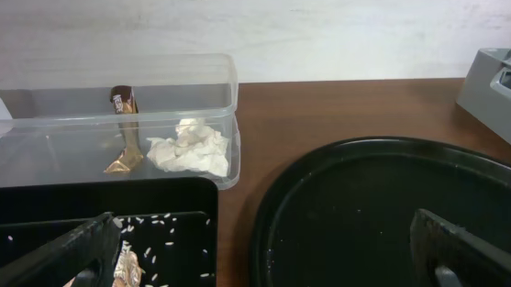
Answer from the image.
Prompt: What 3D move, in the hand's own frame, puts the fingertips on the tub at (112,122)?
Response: left 146 mm, down 51 mm, forward 182 mm

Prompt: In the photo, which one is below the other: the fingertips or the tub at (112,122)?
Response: the fingertips

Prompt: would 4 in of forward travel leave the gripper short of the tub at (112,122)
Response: yes

